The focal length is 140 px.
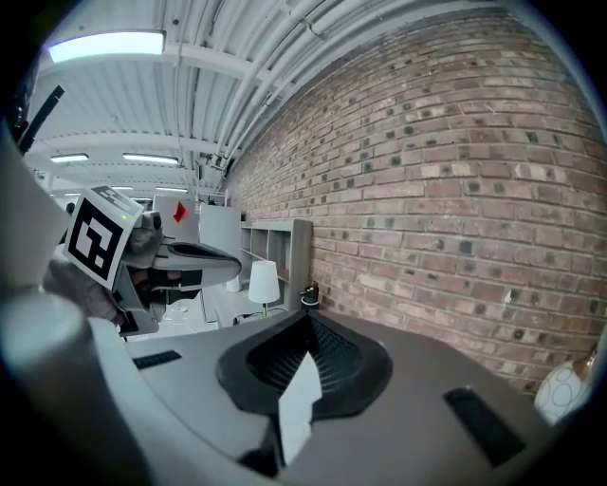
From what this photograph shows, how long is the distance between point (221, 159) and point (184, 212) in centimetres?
173.0

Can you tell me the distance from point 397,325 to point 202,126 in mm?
3299

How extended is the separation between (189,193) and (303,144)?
582.7 centimetres

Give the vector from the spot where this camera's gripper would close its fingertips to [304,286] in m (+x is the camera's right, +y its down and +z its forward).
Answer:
(-0.004, 0.199, 0.693)

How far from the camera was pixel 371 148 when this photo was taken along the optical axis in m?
0.51

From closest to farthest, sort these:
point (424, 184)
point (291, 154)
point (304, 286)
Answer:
point (424, 184)
point (304, 286)
point (291, 154)

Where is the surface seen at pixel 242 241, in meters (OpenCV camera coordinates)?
(-0.651, -0.005, 1.377)

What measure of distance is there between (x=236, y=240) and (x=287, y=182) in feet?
3.68

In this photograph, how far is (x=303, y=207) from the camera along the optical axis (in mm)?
866

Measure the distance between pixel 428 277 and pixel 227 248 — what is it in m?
1.87

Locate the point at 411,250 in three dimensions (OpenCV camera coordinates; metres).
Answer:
(0.352, 0.027, 0.423)

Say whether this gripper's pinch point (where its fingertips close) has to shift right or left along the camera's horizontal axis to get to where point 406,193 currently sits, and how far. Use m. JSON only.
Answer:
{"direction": "right", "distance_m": 0.353}

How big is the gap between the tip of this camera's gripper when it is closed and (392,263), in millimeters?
485

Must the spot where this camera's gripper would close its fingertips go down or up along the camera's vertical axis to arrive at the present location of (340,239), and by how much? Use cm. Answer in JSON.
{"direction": "up", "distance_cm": 6.4}

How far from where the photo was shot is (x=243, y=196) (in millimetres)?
1929

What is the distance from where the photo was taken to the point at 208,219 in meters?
1.45

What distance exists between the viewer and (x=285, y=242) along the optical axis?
3.185 ft

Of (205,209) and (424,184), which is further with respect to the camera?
(205,209)

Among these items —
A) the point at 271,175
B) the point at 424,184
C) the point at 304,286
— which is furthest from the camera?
the point at 271,175

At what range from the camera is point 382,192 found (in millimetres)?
494

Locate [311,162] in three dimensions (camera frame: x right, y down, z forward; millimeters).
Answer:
(29, -478, 801)

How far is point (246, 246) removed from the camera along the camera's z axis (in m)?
1.39

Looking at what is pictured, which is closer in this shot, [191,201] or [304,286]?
[304,286]

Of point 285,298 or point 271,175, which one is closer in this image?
point 285,298

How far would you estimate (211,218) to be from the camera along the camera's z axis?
1481 millimetres

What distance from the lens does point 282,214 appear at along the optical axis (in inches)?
41.77

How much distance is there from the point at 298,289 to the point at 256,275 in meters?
0.25
